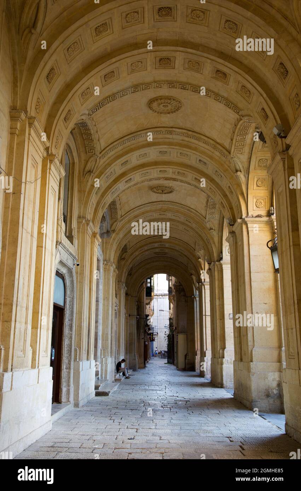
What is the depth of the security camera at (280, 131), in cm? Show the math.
Edges: (276, 124), (284, 138)
Real span ≈ 30.0 cm
Span in the image = √((284 − 276)² + (138 − 124)²) = 16 px
Focal length ≈ 410 px
Distance from the camera = focal length × real span ÷ span in the image = 410 × 30.0 ÷ 16 = 768.8 cm
